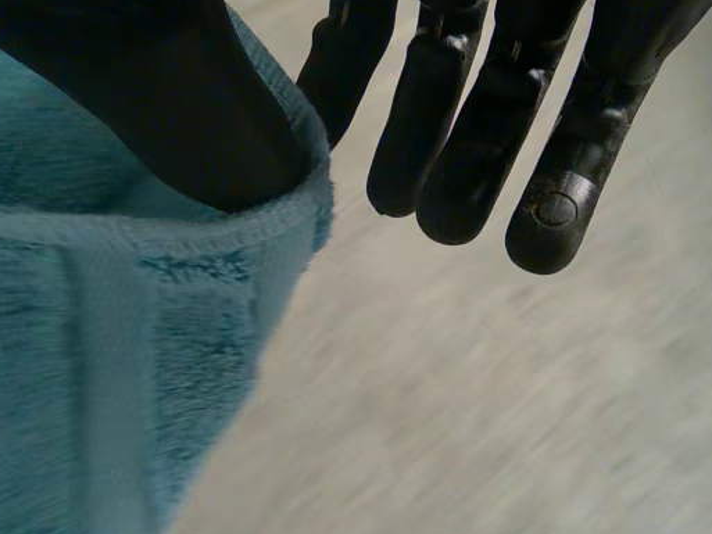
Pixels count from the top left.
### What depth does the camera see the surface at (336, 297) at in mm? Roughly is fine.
About 598 mm.

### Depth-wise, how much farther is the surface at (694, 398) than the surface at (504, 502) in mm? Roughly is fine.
Roughly 107 mm farther from the camera.

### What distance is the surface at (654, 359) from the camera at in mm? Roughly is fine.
About 711 mm from the camera.

